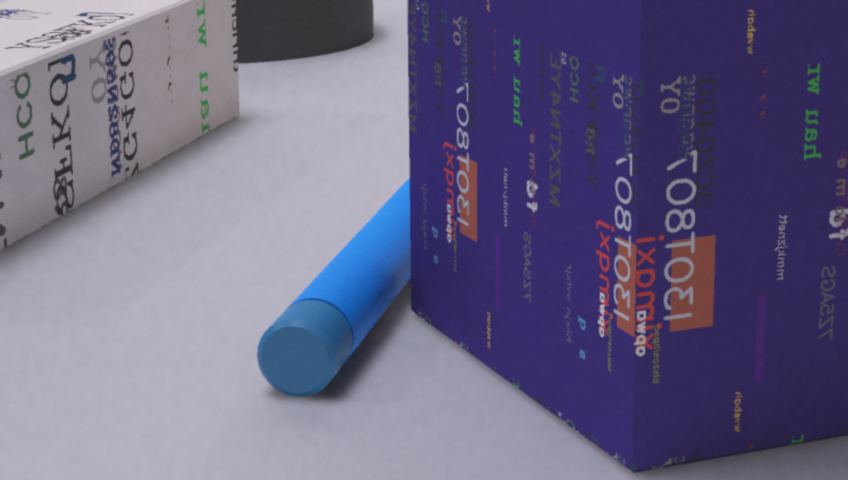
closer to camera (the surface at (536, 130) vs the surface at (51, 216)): the surface at (536, 130)
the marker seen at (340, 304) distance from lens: 355 mm
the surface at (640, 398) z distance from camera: 307 mm
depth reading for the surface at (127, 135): 496 mm
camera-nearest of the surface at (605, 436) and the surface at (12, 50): the surface at (605, 436)
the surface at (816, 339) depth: 318 mm
